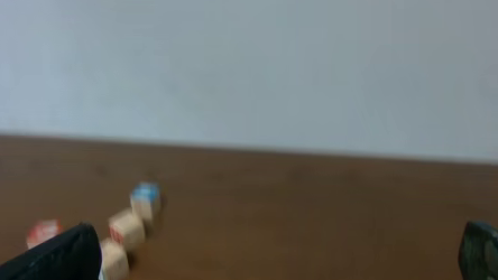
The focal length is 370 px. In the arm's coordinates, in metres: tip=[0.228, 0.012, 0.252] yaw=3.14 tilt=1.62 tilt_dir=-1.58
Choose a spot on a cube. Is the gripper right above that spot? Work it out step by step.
Cube: at (114, 262)
Spot straight below the gripper: below the picture
Offset right in the picture ≈ -0.171 m
Offset up in the picture ≈ 0.231 m
Picture right, in the arm's axes = (cos(yaw), sin(yaw)) = (cos(3.14), sin(3.14)) = (-1.000, 0.002)
Picture up, in the arm's axes = (-sin(yaw), cos(yaw)) = (-0.002, -1.000)
Move = offset right × picture right + offset up × picture up = -0.171 × (-1.000, 0.002) + 0.231 × (-0.002, -1.000) = (0.171, -0.231) m
Target = tip + move = (0.228, 0.012) + (0.171, -0.231) = (0.399, -0.219) m
Length of the move = √(0.171² + (-0.231)²) = 0.287 m
Lined up (within 0.02 m)? 0.287 ≥ 0.02, so no
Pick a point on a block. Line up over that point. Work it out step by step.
Block: at (145, 195)
Spot straight below the gripper: below the picture
Offset right in the picture ≈ -0.175 m
Offset up in the picture ≈ 0.344 m
Picture right, in the arm's axes = (cos(yaw), sin(yaw)) = (cos(3.14), sin(3.14)) = (-1.000, 0.002)
Picture up, in the arm's axes = (-sin(yaw), cos(yaw)) = (-0.002, -1.000)
Move = offset right × picture right + offset up × picture up = -0.175 × (-1.000, 0.002) + 0.344 × (-0.002, -1.000) = (0.174, -0.344) m
Target = tip + move = (0.228, 0.012) + (0.174, -0.344) = (0.402, -0.332) m
Length of the move = √(0.174² + (-0.344)²) = 0.386 m
Lined up before moving (within 0.02 m)? 0.386 ≥ 0.02, so no
